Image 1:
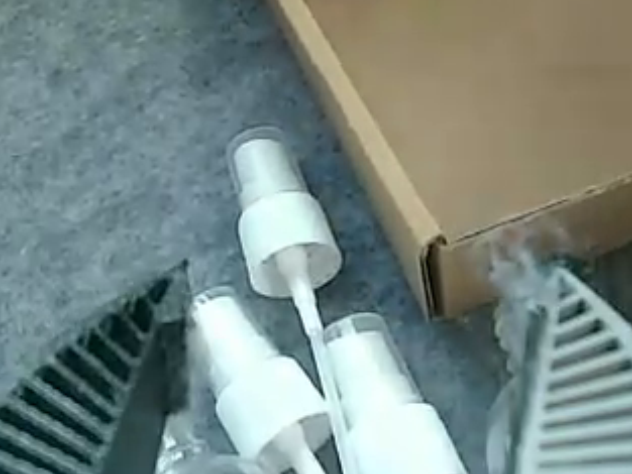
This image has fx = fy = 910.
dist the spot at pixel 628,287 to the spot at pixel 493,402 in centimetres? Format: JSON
{"result_cm": 4.2}
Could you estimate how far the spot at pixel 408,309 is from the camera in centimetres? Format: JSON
{"result_cm": 22.8}
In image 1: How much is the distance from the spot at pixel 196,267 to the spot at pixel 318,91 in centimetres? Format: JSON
{"result_cm": 5.6}
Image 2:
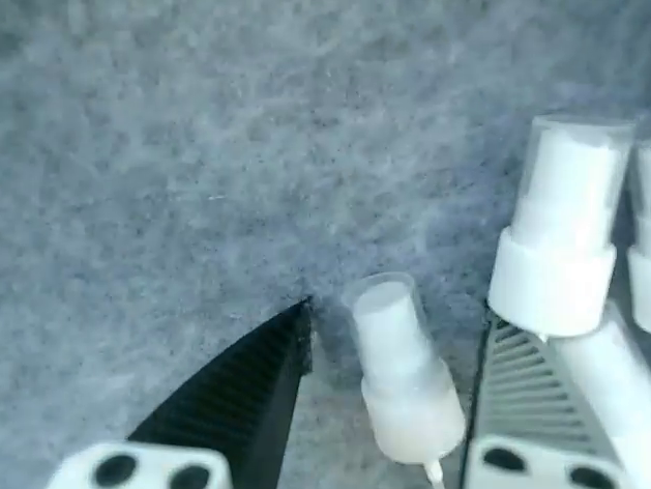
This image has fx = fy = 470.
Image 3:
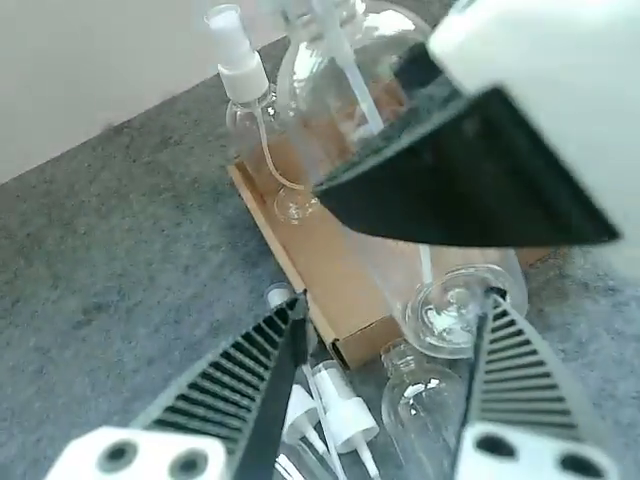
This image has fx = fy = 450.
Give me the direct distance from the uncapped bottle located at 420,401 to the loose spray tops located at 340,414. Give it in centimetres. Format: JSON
{"result_cm": 4.2}
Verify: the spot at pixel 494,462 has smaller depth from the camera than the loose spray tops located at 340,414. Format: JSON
{"result": true}
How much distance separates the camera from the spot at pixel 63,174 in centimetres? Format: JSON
{"result_cm": 40.7}
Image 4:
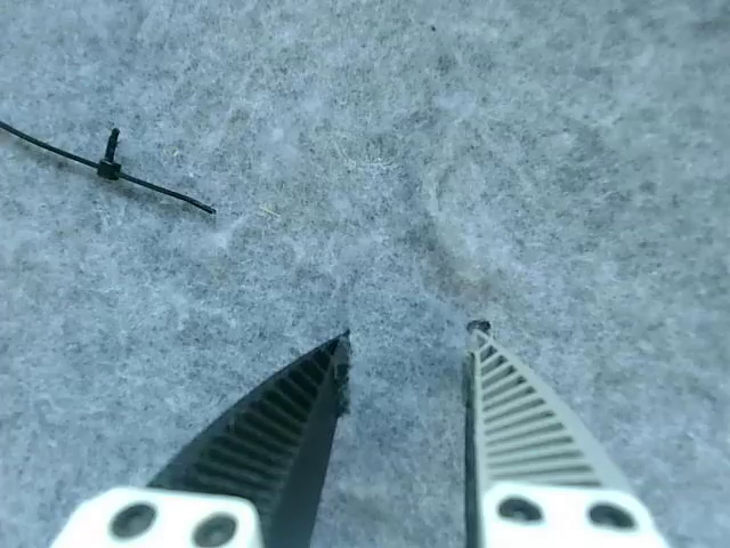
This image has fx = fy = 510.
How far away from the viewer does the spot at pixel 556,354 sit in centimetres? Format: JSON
{"result_cm": 14.8}
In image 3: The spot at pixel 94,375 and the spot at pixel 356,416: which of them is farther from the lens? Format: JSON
{"result": "spot at pixel 94,375"}
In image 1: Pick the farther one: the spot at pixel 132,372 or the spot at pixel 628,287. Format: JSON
{"result": "spot at pixel 628,287"}
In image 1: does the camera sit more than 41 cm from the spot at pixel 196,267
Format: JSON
{"result": false}
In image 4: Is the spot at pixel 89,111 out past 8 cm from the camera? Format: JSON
{"result": true}
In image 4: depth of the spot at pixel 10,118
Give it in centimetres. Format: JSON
{"result_cm": 17.3}
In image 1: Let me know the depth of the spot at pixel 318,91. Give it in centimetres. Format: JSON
{"result_cm": 23.6}
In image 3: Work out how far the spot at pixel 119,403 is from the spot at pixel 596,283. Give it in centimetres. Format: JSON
{"result_cm": 27.3}
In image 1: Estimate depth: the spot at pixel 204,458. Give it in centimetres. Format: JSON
{"result_cm": 21.8}
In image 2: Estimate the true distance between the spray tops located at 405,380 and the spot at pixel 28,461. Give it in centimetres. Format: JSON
{"result_cm": 12.0}
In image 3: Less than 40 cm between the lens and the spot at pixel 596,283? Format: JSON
{"result": true}
